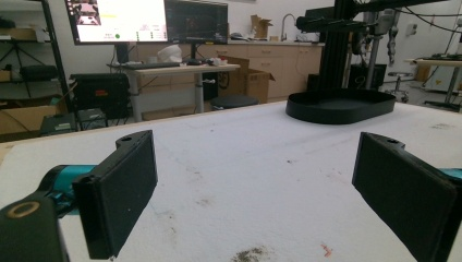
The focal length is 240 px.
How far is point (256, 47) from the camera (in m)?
2.507
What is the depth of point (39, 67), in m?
2.279
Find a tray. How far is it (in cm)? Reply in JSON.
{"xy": [325, 111], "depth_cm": 44.1}
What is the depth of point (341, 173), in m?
0.282
